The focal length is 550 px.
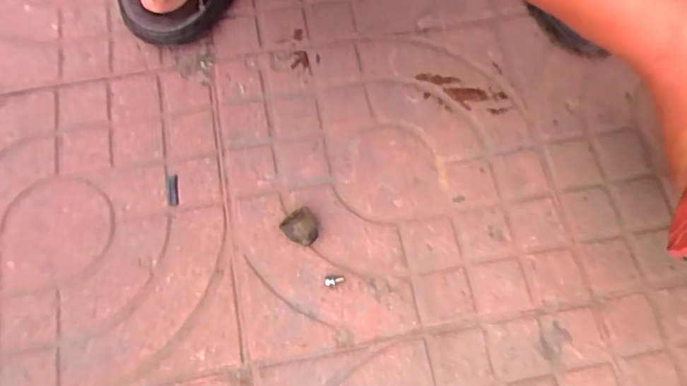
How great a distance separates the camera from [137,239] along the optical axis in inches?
19.36

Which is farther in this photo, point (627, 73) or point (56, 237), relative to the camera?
point (627, 73)

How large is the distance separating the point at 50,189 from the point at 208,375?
23.0cm

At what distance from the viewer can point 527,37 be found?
1.859 feet

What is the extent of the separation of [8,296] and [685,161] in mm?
526

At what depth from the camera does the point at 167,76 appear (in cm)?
55.1

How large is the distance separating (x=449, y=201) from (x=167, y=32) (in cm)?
31.7

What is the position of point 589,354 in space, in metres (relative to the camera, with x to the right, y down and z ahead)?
(0.204, 0.134, 0.455)

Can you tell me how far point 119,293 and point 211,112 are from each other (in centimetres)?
18.7

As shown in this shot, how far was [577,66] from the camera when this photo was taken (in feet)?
1.824

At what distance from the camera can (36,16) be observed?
591mm

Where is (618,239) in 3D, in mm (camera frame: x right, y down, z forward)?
(245, 41, 490)

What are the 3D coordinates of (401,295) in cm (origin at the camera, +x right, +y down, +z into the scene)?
(4.9, 8.8, 47.2)

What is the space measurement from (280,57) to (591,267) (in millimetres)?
356

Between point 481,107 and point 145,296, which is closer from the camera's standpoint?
point 145,296

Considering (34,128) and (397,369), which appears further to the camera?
(34,128)

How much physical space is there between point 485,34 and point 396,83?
11.1 centimetres

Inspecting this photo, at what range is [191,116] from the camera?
534 millimetres

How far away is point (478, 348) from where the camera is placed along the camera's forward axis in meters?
0.456

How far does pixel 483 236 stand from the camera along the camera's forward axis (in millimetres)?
491

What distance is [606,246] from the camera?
0.488m
